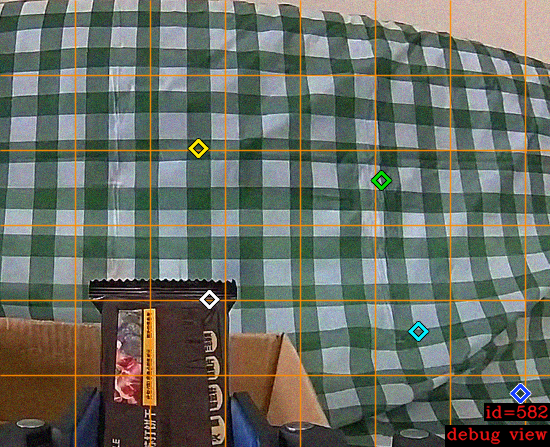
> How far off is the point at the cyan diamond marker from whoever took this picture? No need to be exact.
60cm
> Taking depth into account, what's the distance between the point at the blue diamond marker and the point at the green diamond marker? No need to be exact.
32cm
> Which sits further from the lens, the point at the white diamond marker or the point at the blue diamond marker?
the point at the blue diamond marker
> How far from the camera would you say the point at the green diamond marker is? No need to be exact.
65cm
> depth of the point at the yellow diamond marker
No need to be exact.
61cm
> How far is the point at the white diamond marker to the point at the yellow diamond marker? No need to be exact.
46cm
